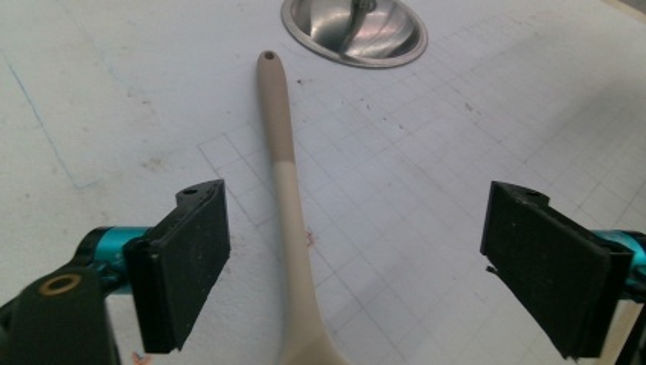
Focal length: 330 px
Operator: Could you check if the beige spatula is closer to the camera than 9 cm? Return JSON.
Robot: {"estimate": false}
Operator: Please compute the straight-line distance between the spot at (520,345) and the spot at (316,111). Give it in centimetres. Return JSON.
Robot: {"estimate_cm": 19.6}
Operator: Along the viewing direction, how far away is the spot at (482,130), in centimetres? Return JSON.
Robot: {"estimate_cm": 27.0}
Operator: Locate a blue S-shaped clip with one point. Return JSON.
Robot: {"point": null}
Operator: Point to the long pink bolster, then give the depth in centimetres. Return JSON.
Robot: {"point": null, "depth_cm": null}
